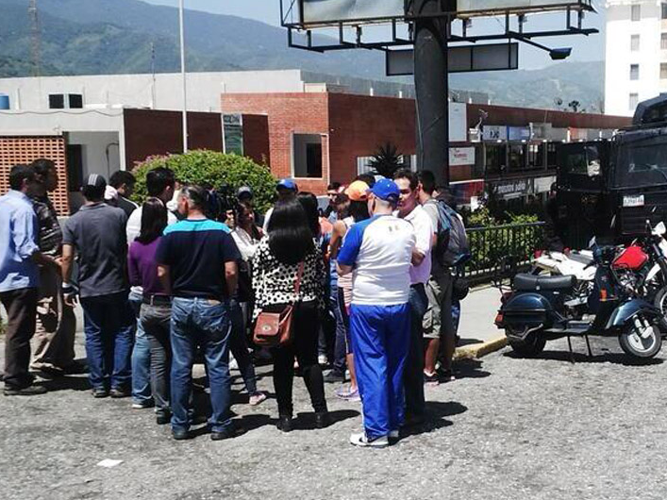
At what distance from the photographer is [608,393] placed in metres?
8.27

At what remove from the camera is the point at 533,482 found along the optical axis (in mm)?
5954

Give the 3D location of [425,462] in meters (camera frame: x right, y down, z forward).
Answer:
(0.63, 1.44, 6.36)

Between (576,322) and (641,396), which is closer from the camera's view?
(641,396)

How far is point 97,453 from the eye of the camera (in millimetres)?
6699

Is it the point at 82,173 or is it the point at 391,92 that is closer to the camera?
the point at 82,173

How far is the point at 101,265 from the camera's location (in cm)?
788

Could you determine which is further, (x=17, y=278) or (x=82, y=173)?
(x=82, y=173)

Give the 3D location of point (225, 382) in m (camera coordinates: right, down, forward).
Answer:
(-0.80, 0.98, 6.88)

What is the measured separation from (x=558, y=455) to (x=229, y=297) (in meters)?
2.59

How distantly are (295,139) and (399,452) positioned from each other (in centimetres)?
2978

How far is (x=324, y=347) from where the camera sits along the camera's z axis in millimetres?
9576

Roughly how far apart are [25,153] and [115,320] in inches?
855

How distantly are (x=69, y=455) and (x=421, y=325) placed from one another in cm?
279

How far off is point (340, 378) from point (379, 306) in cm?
243

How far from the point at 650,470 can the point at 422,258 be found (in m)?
2.13

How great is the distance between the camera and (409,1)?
13.0 metres

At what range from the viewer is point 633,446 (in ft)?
21.9

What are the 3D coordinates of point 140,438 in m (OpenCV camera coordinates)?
(-1.46, 1.42, 7.02)

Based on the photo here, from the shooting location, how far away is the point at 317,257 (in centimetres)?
710

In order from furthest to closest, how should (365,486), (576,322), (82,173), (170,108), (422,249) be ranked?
(170,108) > (82,173) > (576,322) > (422,249) > (365,486)

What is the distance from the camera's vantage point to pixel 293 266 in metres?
6.96

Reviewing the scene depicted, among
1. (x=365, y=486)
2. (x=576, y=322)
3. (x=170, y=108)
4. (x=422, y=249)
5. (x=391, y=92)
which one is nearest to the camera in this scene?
(x=365, y=486)
